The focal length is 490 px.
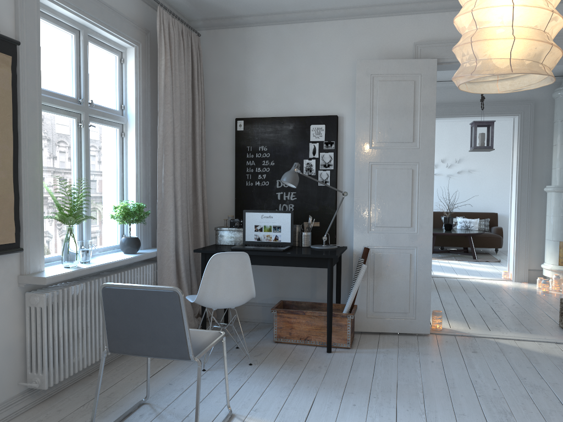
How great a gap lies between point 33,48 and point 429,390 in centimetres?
309

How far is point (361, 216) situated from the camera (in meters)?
4.18

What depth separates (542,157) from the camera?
672 centimetres

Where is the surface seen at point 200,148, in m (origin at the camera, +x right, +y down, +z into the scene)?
(-0.74, -0.65, 4.47)

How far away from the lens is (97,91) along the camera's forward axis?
3.56 metres

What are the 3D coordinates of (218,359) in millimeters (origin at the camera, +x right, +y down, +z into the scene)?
(-460, 1021, 3562)

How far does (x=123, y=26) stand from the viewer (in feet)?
11.9

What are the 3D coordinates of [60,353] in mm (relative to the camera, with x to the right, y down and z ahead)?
(-1287, 780, 2843)

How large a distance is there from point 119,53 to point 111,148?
751mm

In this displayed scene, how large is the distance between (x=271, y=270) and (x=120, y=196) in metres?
1.53

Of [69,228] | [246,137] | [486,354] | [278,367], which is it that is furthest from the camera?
[246,137]

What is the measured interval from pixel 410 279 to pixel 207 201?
1.96 metres

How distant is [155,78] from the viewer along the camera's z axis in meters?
4.14

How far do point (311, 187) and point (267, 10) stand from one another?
5.25ft

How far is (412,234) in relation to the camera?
415 cm

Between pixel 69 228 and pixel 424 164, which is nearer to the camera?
pixel 69 228

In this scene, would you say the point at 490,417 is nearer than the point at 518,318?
Yes

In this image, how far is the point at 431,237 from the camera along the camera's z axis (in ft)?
13.6

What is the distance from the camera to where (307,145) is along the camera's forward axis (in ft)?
14.3

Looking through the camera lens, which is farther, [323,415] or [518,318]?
[518,318]

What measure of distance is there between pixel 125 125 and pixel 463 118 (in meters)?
5.05

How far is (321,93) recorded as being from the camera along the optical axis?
437cm

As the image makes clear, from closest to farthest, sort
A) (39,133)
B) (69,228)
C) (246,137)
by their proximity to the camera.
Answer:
(39,133) < (69,228) < (246,137)
